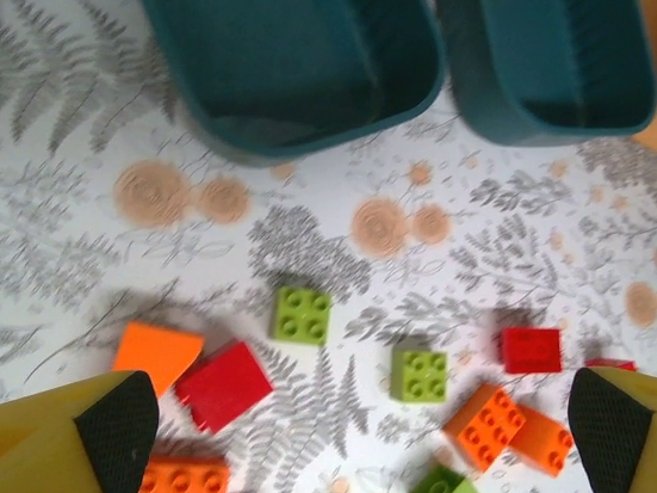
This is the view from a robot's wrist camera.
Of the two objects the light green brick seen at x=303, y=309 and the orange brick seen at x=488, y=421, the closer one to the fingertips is the light green brick.
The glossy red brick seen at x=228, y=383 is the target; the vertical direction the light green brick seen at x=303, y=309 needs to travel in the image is down.
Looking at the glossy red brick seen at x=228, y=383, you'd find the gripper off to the right in this shot.
